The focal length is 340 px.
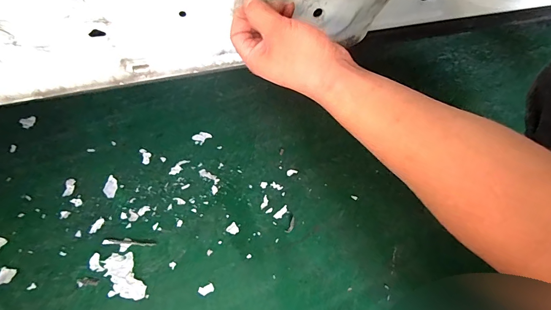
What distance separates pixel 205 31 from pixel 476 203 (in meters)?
0.356

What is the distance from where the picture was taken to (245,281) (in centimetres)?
60.4

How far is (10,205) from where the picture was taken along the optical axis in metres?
0.700

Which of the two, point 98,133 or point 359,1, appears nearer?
point 359,1

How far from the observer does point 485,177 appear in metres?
0.257

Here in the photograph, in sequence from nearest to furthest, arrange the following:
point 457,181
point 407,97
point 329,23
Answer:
point 457,181 < point 407,97 < point 329,23

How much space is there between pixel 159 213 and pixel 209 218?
10.4cm

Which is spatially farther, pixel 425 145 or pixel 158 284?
pixel 158 284

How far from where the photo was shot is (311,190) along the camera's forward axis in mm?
731

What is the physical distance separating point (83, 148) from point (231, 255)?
460 mm

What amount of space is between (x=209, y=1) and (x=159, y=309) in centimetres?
49.3

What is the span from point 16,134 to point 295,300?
30.16 inches

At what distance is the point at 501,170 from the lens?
0.253m

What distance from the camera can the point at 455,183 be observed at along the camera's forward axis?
0.268 metres

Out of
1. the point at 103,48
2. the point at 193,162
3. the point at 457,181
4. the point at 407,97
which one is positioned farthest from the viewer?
the point at 193,162

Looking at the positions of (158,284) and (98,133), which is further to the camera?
(98,133)

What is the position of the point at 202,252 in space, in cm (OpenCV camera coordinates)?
(-13.9, 18.4, 63.8)

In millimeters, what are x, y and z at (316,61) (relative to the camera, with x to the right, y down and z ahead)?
(38, -88, 317)

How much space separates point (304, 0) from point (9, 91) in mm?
385

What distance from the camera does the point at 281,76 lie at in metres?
0.339

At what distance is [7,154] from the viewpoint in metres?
0.782

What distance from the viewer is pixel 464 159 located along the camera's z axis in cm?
26.5

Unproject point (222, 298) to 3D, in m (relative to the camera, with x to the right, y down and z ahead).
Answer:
(-0.092, 0.249, 0.585)
